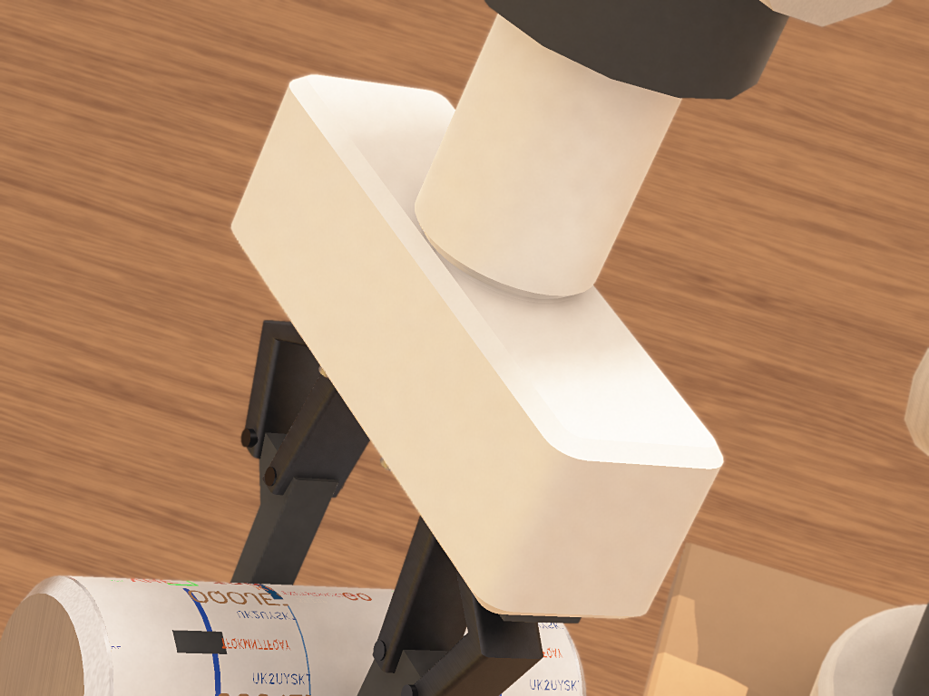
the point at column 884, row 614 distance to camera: 114.2cm.
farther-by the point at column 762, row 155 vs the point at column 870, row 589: 35.9cm.
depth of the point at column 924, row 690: 108.6cm.
